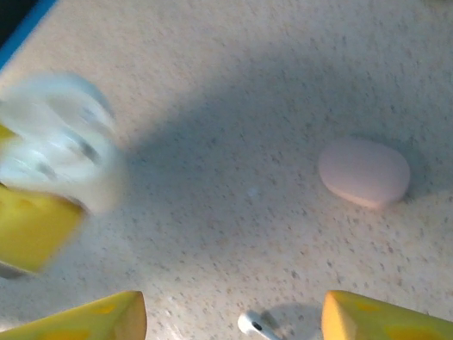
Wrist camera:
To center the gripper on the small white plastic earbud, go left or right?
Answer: right
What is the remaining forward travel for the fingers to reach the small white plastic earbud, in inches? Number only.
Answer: 3.8
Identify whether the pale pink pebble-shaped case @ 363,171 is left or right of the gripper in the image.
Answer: right
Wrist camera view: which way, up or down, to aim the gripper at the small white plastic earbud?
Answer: down
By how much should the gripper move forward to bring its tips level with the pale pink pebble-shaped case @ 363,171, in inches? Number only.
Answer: 5.3
